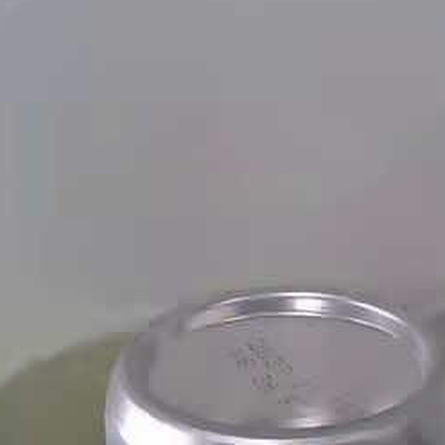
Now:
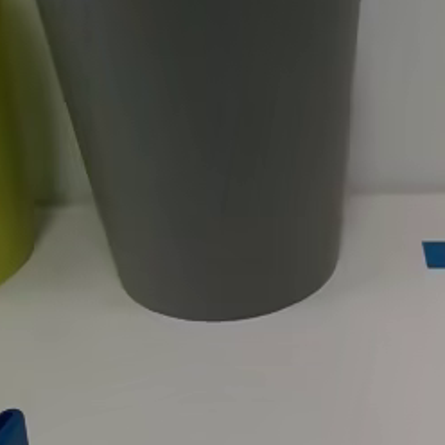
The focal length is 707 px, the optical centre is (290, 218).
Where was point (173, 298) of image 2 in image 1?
out of view
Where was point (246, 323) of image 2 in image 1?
out of view
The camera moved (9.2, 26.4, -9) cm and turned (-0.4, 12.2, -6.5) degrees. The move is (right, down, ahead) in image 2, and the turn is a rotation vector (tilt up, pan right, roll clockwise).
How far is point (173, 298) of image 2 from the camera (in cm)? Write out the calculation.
In image 1: out of view, so can't triangulate
Depth by eye ≈ 43.8 cm
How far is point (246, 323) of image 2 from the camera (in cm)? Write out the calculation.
In image 1: out of view, so can't triangulate
Depth by eye ≈ 43.7 cm
